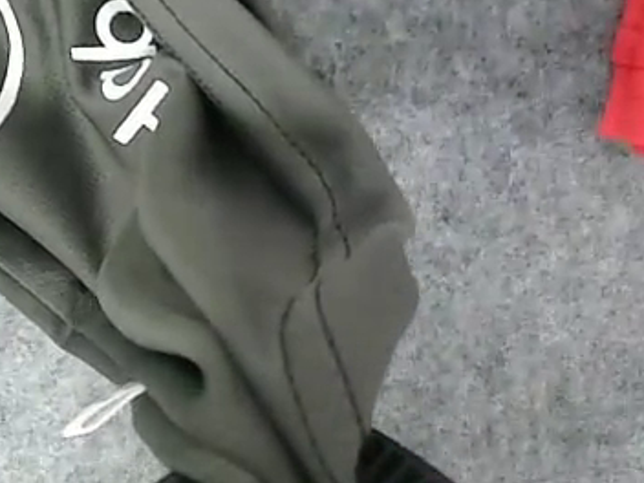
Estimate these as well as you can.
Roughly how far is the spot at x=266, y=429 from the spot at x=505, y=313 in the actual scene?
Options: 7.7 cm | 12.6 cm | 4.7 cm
12.6 cm
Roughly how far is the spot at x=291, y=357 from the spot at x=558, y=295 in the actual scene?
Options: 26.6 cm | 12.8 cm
12.8 cm
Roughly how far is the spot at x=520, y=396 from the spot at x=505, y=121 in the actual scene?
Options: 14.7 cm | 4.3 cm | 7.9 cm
7.9 cm
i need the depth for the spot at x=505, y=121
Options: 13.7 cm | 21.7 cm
21.7 cm
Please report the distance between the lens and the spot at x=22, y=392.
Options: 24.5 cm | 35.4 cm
24.5 cm
